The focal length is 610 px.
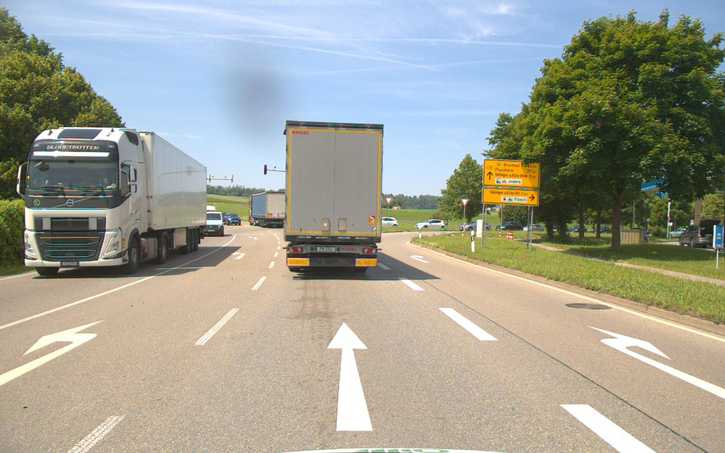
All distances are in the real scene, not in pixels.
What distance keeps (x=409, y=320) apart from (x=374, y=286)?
502cm

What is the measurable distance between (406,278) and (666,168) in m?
15.4

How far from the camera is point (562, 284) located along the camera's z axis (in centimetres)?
1521

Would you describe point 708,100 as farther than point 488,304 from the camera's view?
Yes

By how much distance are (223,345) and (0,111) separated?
29.6 m

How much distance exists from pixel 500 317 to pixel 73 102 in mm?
30807

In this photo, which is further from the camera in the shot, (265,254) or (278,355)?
(265,254)

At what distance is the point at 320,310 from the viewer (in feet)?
34.4

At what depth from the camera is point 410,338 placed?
27.0 feet

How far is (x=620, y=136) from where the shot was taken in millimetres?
26398

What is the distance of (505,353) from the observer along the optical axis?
733 centimetres

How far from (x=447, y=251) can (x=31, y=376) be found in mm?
24440

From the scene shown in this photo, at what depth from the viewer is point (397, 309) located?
11014mm

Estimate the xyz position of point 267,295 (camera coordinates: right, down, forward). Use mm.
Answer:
(-2085, 1430, 12582)

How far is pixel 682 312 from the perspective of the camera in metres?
10.1

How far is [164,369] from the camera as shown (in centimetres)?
628

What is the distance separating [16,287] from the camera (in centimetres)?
1381

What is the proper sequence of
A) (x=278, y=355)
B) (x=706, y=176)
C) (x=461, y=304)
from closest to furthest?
(x=278, y=355) → (x=461, y=304) → (x=706, y=176)

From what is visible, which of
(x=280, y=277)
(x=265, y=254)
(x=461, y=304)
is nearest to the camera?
(x=461, y=304)

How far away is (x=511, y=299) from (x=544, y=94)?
20871 mm

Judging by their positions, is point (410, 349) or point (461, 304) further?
point (461, 304)

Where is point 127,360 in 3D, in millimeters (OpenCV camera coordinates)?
(-2607, 1421, 6594)

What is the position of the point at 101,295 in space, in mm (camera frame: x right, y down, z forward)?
(-5303, 1383, 12122)
